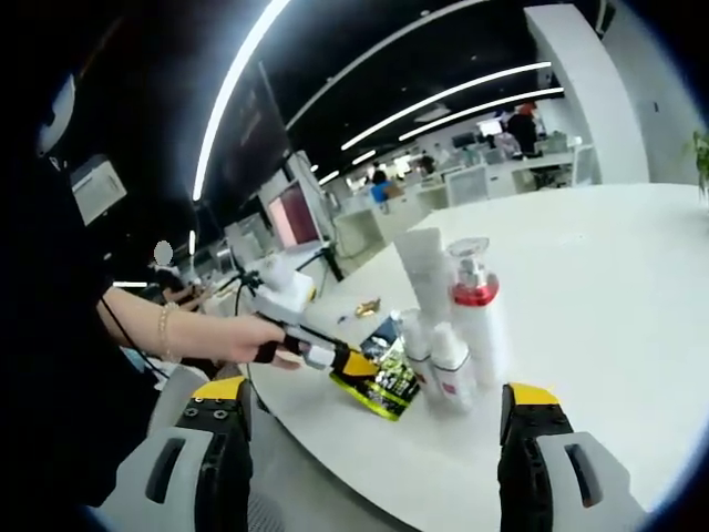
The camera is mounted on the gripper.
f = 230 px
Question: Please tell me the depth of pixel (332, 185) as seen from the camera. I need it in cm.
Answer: approx. 504.5 centimetres

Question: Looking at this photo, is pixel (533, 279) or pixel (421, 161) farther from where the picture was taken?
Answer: pixel (421, 161)

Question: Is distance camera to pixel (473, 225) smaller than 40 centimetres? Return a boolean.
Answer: false

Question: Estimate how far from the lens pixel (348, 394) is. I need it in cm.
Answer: approx. 31.1 centimetres

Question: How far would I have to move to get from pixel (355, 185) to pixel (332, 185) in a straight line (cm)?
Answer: approx. 50.9 centimetres

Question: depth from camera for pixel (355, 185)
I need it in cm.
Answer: approx. 506.8 centimetres

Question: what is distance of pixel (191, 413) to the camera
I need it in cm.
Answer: approx. 6.0 centimetres

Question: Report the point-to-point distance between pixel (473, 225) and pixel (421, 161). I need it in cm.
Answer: approx. 451.5 centimetres

